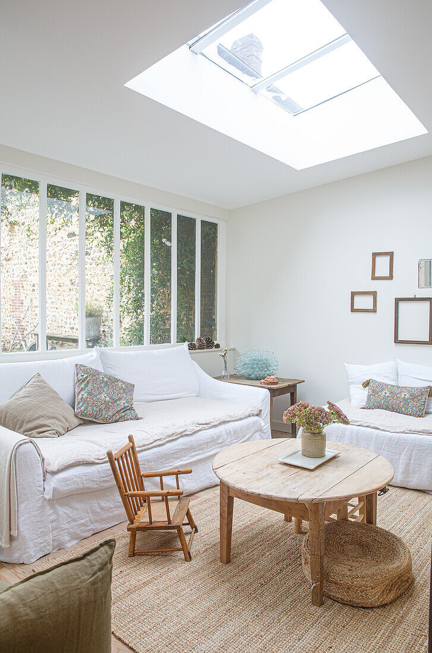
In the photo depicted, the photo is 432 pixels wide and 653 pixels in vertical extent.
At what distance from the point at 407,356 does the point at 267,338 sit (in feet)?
5.17

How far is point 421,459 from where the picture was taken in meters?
2.99

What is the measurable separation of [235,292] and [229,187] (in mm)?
1311

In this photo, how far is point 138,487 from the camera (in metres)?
2.36

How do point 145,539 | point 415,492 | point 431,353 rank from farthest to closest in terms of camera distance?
1. point 431,353
2. point 415,492
3. point 145,539

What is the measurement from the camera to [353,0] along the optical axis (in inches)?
76.2

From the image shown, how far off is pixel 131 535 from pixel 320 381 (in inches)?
109

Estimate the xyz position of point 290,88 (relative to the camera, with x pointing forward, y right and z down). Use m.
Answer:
(3.34, 0.57, -1.84)

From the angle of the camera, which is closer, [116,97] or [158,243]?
[116,97]

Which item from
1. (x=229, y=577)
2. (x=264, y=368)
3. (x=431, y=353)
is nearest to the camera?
(x=229, y=577)

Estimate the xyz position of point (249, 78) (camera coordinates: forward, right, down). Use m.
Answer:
(3.18, 0.25, -1.83)

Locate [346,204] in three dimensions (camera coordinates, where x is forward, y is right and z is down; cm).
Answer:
(425, 128, -120)

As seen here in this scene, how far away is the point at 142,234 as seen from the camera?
4.39 m

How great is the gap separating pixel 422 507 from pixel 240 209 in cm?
366

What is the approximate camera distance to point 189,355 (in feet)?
14.8

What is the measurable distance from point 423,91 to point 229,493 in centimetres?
261

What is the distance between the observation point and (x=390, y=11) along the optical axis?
6.51 feet

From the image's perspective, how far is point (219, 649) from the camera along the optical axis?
157cm

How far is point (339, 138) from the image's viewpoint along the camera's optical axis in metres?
3.60

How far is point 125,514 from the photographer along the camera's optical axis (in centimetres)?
264

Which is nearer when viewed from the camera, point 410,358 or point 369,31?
point 369,31

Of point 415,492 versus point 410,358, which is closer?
point 415,492

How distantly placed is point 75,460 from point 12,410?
1.98ft
